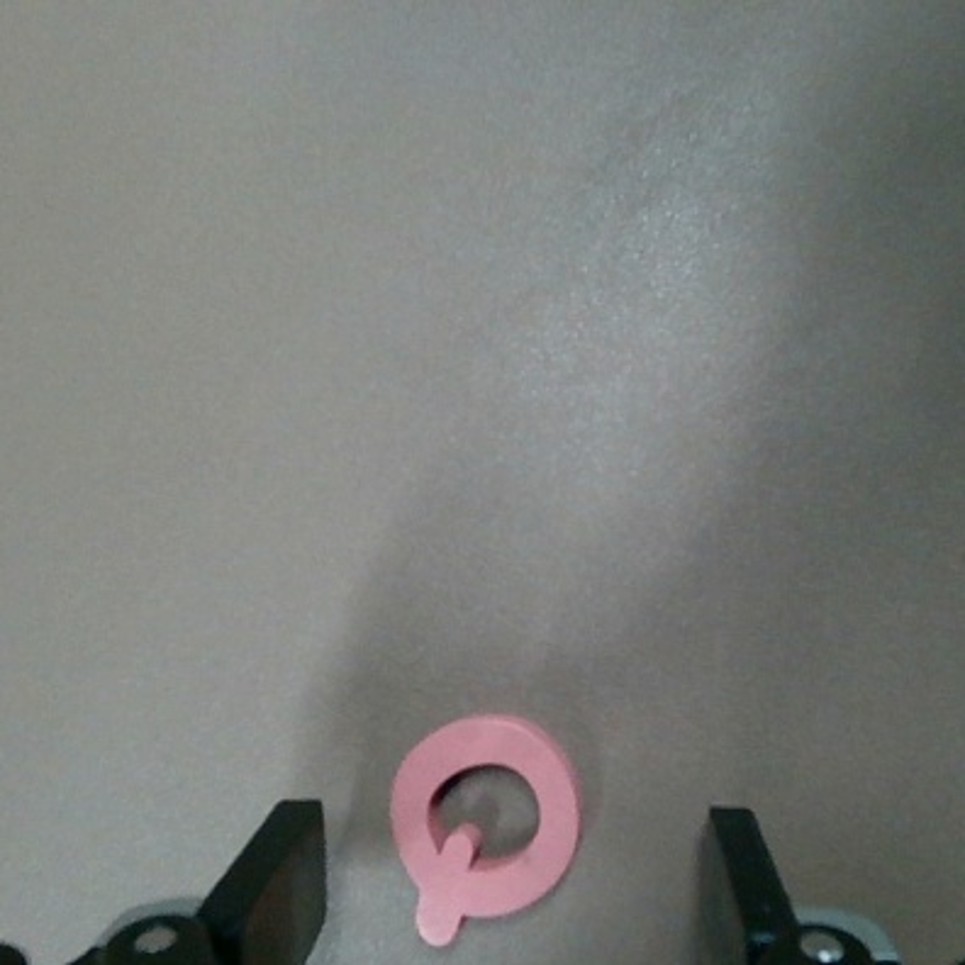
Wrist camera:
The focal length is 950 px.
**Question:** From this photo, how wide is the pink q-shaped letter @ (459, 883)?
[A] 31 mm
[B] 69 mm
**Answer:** A

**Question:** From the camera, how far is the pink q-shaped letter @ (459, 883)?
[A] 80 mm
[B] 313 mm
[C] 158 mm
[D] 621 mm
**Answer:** C

